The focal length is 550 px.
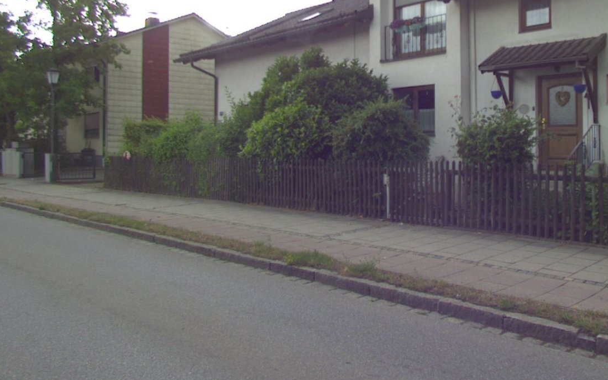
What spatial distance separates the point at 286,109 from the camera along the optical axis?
11.8 metres

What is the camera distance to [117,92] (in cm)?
3009

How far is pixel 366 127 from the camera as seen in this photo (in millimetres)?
10072

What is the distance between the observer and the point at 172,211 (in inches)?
477

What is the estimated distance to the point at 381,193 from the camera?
9.63 metres

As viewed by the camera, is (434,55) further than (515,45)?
Yes

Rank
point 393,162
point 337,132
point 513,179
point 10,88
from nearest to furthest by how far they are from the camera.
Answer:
1. point 513,179
2. point 393,162
3. point 337,132
4. point 10,88

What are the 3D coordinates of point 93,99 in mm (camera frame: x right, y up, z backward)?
(-9718, 4157, -27051)

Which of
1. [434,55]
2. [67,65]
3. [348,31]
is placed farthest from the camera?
[67,65]

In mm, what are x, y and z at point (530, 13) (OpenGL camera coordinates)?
(5135, 3885, -11787)

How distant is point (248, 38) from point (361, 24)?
5712 millimetres

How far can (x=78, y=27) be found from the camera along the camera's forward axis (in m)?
26.4

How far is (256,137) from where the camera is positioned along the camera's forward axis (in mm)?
12183

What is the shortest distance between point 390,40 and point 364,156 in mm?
5906

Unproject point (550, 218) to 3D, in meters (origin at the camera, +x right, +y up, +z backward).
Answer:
(3.48, -0.41, -7.56)

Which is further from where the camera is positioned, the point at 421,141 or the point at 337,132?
the point at 337,132

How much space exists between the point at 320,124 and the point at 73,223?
16.9ft

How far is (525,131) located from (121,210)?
8.92m

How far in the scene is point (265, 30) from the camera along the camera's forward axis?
20516 mm

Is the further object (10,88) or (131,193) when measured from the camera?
(10,88)

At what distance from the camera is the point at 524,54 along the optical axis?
11.1 m

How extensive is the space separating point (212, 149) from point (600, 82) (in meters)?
8.87

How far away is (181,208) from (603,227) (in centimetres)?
879
